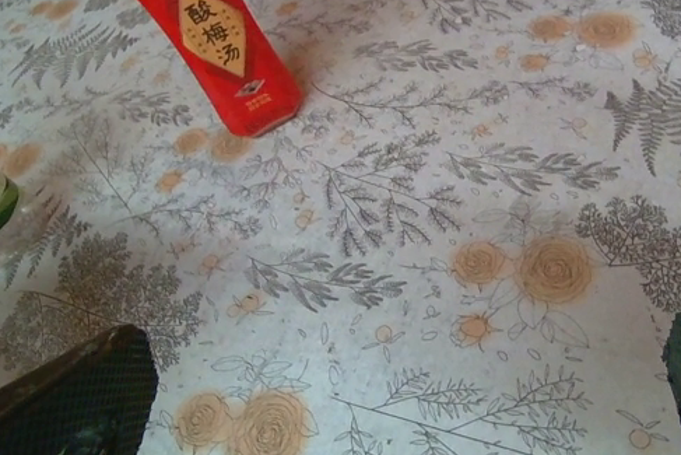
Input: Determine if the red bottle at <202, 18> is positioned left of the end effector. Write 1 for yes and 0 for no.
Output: 1
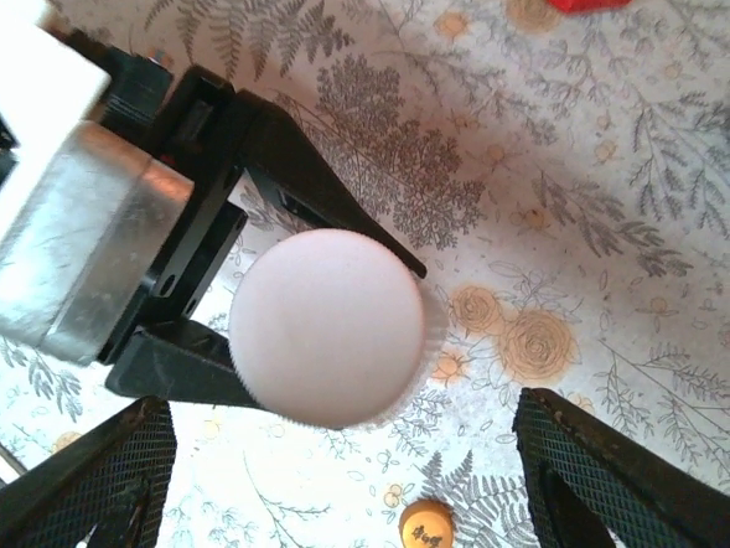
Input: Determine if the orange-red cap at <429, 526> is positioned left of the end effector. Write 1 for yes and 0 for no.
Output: 0
